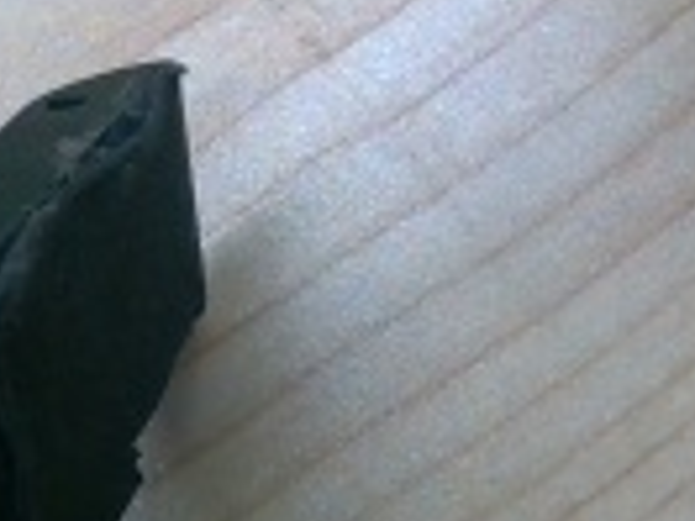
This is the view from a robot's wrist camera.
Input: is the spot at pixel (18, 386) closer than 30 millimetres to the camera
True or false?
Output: false
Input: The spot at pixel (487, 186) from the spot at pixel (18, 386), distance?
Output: ~49 millimetres
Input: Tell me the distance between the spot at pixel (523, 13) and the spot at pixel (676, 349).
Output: Estimated: 37 millimetres.
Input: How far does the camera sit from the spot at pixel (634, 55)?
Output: The camera is 109 millimetres from the spot at pixel (634, 55).
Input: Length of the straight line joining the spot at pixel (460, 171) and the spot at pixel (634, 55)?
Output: Close to 21 millimetres.
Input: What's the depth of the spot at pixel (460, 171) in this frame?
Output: Roughly 107 millimetres.
